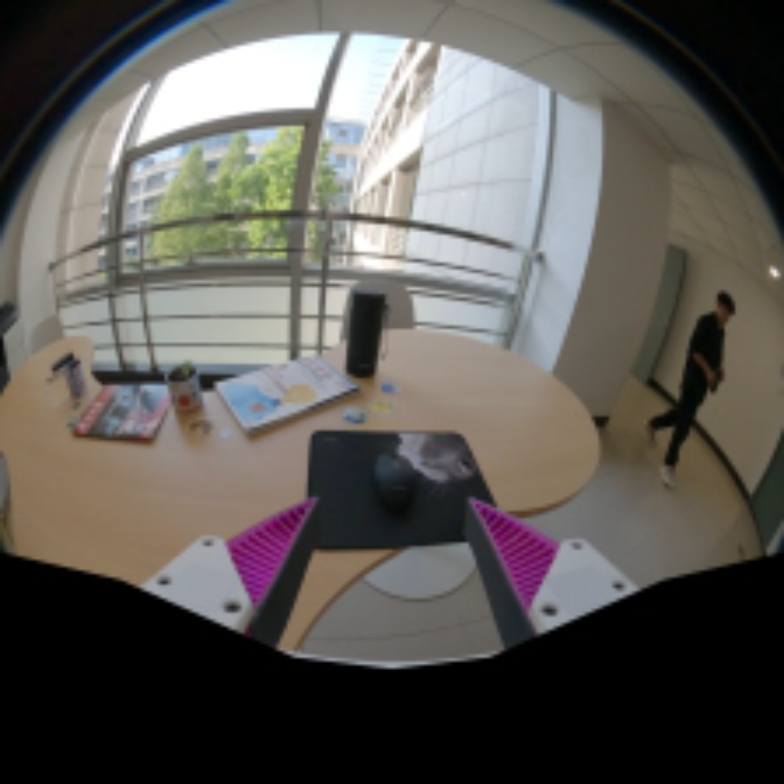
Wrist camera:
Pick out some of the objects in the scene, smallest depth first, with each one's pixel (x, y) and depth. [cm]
black computer mouse: [397, 481]; 43.9 cm
black mouse pad: [341, 484]; 46.1 cm
small patterned can: [187, 393]; 49.9 cm
small blue object: [351, 414]; 61.9 cm
black cylindrical speaker: [365, 316]; 68.3 cm
gray chair: [400, 309]; 149.0 cm

